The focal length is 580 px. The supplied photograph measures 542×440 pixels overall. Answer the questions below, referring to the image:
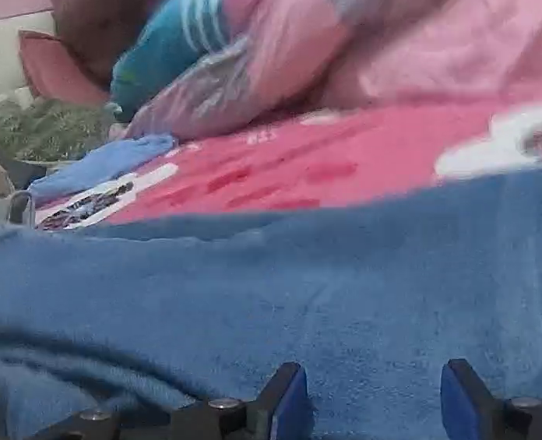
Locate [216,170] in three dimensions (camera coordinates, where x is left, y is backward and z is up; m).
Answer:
(0.066, -0.700, 0.060)

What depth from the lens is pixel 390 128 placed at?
0.611 metres

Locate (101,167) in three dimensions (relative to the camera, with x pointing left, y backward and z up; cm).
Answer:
(26.2, -87.3, 8.2)

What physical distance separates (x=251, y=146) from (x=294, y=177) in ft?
0.750

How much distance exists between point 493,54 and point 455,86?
2.39 inches

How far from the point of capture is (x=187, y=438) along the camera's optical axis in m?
0.085

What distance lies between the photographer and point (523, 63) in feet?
1.870

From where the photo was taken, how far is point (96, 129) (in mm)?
1148

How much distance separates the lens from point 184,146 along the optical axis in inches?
36.20

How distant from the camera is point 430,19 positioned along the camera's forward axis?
74.4cm

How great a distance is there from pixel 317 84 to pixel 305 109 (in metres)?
0.046

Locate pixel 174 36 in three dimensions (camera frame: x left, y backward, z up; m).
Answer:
(0.171, -0.950, 0.308)

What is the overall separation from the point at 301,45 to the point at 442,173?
447mm

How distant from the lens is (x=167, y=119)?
933mm

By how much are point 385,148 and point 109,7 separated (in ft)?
3.475

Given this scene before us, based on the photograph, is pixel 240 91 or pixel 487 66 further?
pixel 240 91

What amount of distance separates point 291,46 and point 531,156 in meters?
0.490

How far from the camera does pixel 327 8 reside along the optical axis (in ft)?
2.531

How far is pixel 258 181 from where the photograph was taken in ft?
1.856
